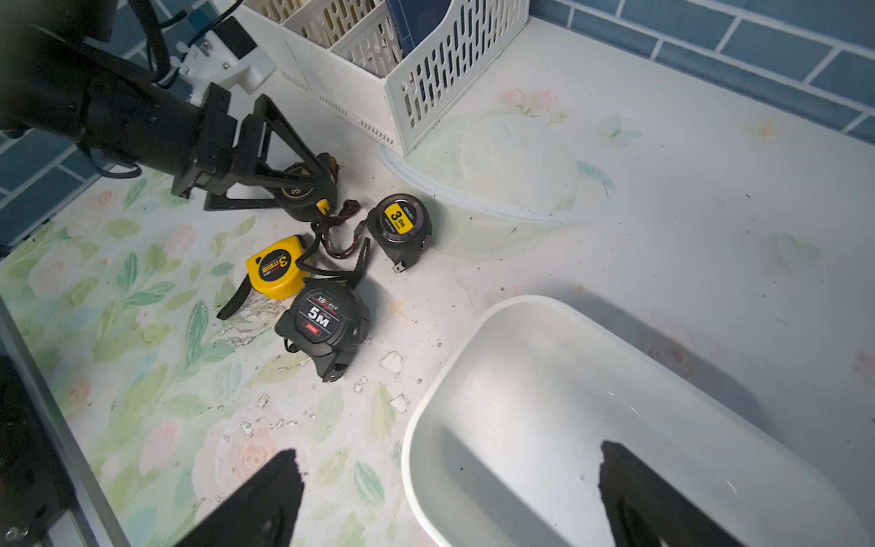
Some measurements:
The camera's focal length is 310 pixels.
Is the gripper going to be short of the black-and-yellow tape measure located at <303, 189> even after moving 130 mm in the direction it points? (Y/N) Y
In a straight line, how far is the yellow tape measure located at <275, 268> from the fingertips? 276 mm
Would lining up on the black-and-yellow tape measure located at <303, 189> mean heading right? (Y/N) N
Looking through the gripper camera, what's the vertical distance between the gripper's aim line and the black-and-yellow tape measure located at <303, 189>? up: 25 mm
